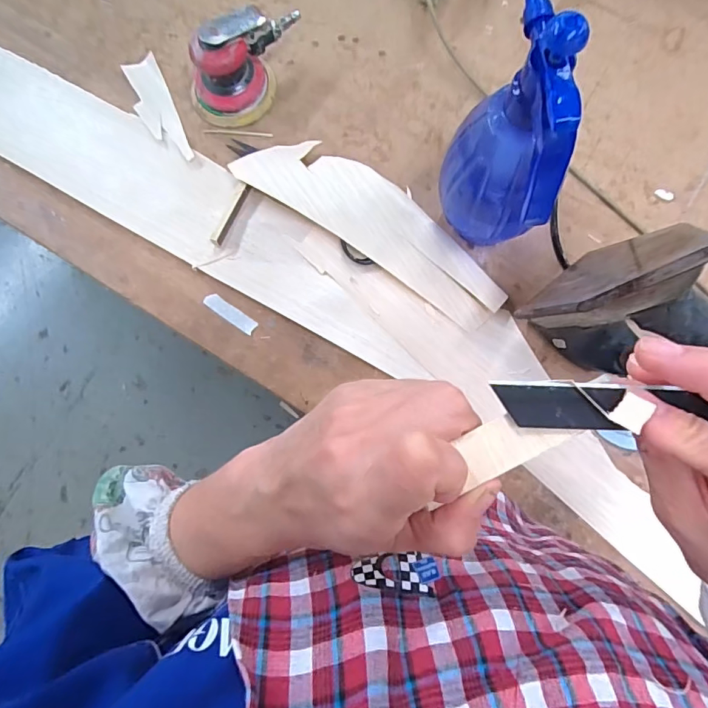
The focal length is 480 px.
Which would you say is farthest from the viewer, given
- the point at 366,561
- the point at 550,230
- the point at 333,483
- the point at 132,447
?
the point at 132,447

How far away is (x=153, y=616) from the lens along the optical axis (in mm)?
231

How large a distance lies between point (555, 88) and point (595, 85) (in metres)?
0.355

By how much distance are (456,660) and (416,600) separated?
0.103 feet

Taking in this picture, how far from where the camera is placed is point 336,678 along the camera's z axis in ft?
0.594

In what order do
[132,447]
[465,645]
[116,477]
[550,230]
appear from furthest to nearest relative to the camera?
[132,447] > [550,230] > [116,477] > [465,645]

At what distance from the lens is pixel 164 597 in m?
0.237

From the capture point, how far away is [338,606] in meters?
0.207

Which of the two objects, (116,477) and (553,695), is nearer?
(553,695)

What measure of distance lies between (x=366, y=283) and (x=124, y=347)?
103.9cm

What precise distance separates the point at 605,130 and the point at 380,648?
0.679 metres

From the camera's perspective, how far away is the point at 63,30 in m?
0.693

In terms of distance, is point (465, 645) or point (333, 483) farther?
point (465, 645)

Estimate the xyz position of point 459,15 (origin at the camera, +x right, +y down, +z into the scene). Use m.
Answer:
(0.149, -0.476, 0.671)

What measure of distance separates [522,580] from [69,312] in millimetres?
1527

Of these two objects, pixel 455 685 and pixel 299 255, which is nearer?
pixel 455 685

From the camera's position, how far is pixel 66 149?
657mm

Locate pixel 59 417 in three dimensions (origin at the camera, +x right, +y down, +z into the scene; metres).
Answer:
(-0.868, 0.187, 1.405)

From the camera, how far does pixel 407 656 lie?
7.65 inches

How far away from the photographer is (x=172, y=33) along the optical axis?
683 millimetres

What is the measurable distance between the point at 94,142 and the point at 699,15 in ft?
2.794

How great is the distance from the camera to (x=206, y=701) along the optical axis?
0.175 meters

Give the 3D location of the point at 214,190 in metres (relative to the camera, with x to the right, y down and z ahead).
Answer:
(-0.187, -0.220, 0.641)
